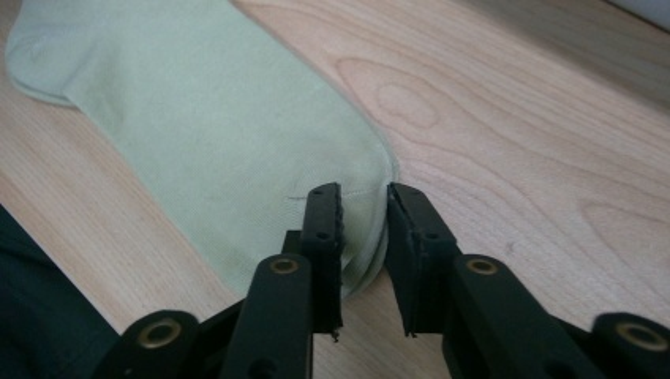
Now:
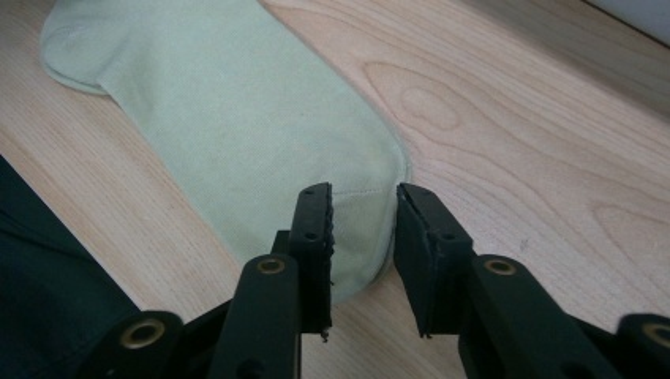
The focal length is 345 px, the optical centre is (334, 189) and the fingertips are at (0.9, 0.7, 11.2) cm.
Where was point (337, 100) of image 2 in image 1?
[314, 98]
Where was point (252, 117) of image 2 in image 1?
[225, 121]
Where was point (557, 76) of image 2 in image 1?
[541, 66]
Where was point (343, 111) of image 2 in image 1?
[321, 109]
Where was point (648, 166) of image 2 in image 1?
[642, 160]
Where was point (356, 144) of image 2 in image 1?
[335, 144]
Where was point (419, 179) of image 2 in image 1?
[402, 179]
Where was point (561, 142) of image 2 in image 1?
[547, 137]
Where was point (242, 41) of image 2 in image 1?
[212, 42]
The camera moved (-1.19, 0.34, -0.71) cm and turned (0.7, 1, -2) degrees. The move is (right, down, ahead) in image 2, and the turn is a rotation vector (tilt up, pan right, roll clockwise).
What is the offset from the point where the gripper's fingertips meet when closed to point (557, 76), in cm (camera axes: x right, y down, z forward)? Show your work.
In image 1: (541, 66)
Lens distortion: small
With the camera's turn undone = (541, 66) rotated by (-0.7, -1, 2) degrees = (536, 79)
Disparity in x = 536 - 557 = -21 px
Pixels from centre = 536 - 334 = 202 px
Depth = (focal length × move right - pixels from centre × move ahead) / disparity = (345 × (-1.19) - 202 × (-0.71)) / (-21) = (-410.55 - (-143.42)) / (-21) = -267.13 / (-21) = 12.7 cm
Right of the camera = (x - centre x) × depth / focal length = (557 - 334) × 12.7 / 345 = 8.2 cm
Down from the camera = (y - centre y) × depth / focal length = (76 - 189) × 12.7 / 345 = -4.2 cm
From the fingertips = (right, down, depth) - fingertips = (8.2, -4.2, 12.7) - (0.9, 0.7, 11.2) = (7.3, -4.9, 1.5) cm
Between the fingers? no
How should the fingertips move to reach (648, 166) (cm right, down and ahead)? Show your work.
In image 1: (642, 160)
Lens distortion: small
With the camera's turn undone = (642, 160) rotated by (-0.7, -1, 2) degrees = (632, 175)
Disparity in x = 632 - 648 = -16 px
Pixels from centre = 632 - 334 = 298 px
Depth = (focal length × move right - pixels from centre × move ahead) / disparity = (345 × (-1.19) - 298 × (-0.71)) / (-16) = (-410.55 - (-211.58)) / (-16) = -198.97 / (-16) = 12.4 cm
Right of the camera = (x - centre x) × depth / focal length = (648 - 334) × 12.4 / 345 = 11.3 cm
Down from the camera = (y - centre y) × depth / focal length = (166 - 189) × 12.4 / 345 = -0.8 cm
From the fingertips = (right, down, depth) - fingertips = (11.3, -0.8, 12.4) - (0.9, 0.7, 11.2) = (10.4, -1.5, 1.2) cm
Between the fingers? no
